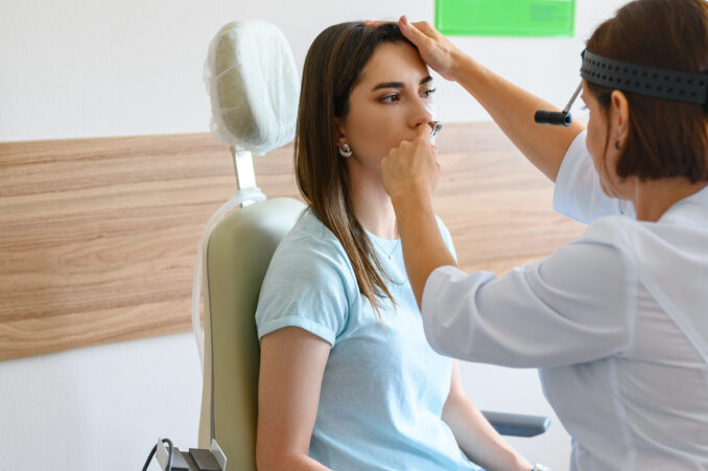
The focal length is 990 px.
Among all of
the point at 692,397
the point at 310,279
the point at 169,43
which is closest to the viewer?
the point at 692,397

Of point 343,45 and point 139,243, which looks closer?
point 343,45

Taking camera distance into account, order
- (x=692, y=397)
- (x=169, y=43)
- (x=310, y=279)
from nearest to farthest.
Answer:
1. (x=692, y=397)
2. (x=310, y=279)
3. (x=169, y=43)

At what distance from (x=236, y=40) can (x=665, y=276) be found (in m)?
0.72

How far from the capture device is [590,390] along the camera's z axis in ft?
3.44

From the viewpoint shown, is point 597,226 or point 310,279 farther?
point 310,279

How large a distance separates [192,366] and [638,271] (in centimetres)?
121

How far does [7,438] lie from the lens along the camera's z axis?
1.77 meters

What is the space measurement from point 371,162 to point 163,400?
74cm

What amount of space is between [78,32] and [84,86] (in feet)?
0.30

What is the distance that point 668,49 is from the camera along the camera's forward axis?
1.06 metres

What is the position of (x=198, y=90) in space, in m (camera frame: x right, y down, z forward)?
(-0.30, -0.28, 1.92)

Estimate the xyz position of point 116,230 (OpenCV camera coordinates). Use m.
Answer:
(-0.45, -0.01, 1.86)

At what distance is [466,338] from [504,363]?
5 cm

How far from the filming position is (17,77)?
1.71 metres

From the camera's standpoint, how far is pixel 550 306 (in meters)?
1.02

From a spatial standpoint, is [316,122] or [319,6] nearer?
[316,122]

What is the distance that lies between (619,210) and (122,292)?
952 millimetres

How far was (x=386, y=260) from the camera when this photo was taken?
5.09 ft

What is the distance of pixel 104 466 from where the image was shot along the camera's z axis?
1894 millimetres

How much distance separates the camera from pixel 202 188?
196 cm

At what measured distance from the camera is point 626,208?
1.41 meters

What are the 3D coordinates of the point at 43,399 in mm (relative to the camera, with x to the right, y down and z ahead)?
(-577, 304, 1805)
